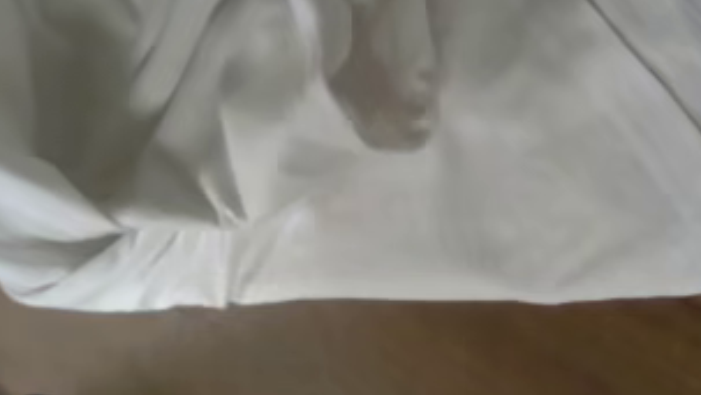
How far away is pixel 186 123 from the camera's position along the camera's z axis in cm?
31.1

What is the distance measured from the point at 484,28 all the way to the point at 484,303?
10.0cm

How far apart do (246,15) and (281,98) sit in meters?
0.036

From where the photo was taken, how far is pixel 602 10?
0.726ft

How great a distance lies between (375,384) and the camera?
0.316 metres

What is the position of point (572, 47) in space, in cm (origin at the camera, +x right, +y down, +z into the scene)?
(7.0, -4.8, 23.0)

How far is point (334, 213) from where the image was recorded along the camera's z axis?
30.2 centimetres

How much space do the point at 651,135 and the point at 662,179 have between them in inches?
0.55

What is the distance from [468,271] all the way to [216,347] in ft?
0.505

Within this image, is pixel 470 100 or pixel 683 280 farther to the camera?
pixel 470 100

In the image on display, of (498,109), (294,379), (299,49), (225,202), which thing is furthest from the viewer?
(294,379)

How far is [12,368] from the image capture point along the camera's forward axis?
50.5cm

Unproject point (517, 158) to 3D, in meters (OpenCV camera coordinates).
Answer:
(0.057, -0.013, 0.251)

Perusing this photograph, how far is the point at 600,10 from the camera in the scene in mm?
222

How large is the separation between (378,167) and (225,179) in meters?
0.063

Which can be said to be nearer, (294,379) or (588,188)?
(588,188)

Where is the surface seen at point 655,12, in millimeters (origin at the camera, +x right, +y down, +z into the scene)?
(90, -55, 212)

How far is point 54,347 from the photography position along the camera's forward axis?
1.531 feet

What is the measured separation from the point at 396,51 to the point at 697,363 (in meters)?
0.144

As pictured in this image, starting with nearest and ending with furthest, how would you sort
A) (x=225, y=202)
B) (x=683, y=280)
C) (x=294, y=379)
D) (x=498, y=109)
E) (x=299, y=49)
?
1. (x=683, y=280)
2. (x=498, y=109)
3. (x=299, y=49)
4. (x=225, y=202)
5. (x=294, y=379)

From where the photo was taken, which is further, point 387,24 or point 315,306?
point 315,306

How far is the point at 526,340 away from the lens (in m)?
0.268

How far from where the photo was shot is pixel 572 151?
23.8cm
